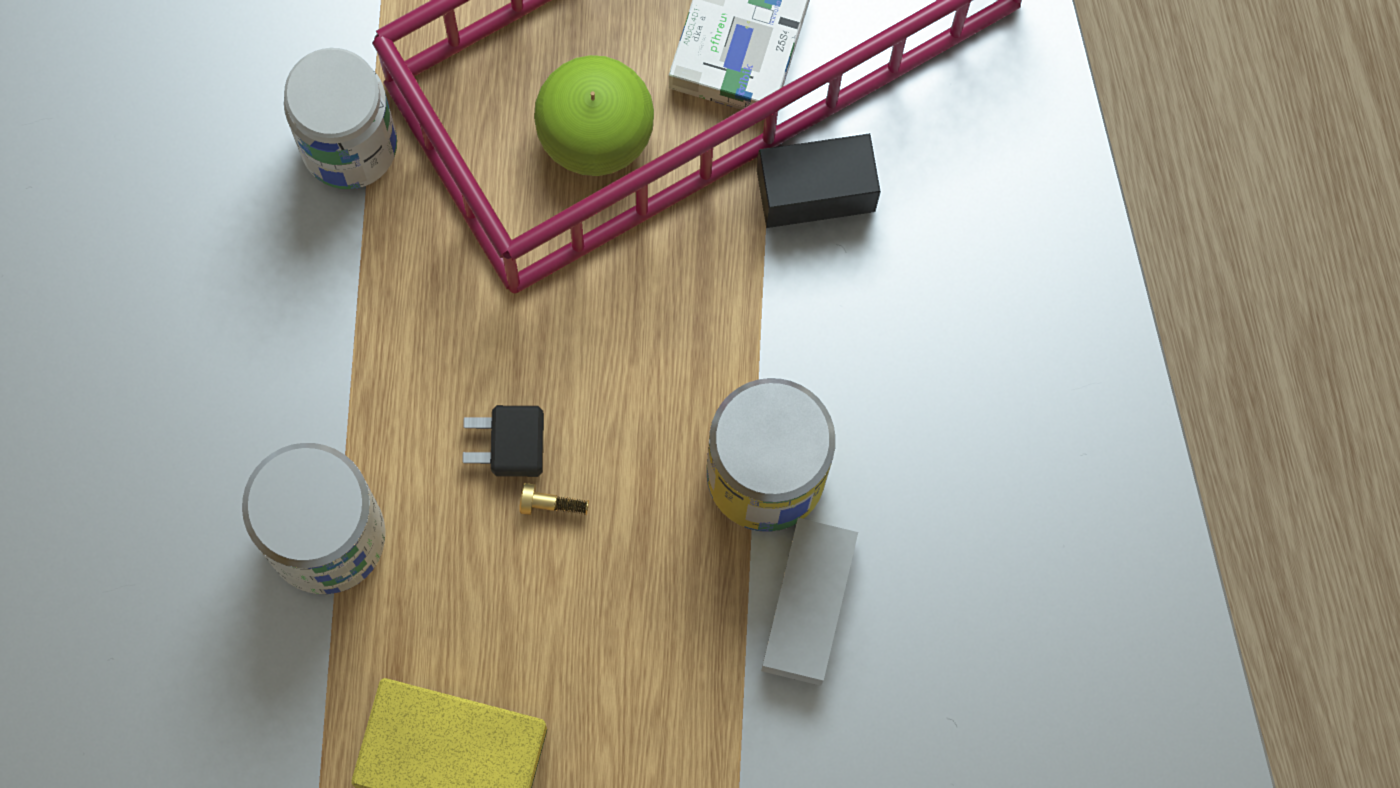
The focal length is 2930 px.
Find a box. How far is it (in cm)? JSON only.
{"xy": [818, 180], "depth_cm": 180.9}
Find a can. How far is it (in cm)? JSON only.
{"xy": [769, 454], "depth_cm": 170.6}
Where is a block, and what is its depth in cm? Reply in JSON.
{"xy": [809, 601], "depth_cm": 177.2}
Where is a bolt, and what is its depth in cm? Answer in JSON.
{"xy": [548, 502], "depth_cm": 179.5}
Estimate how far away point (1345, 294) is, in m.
2.82
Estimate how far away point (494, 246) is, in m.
1.76
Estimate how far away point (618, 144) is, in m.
1.80
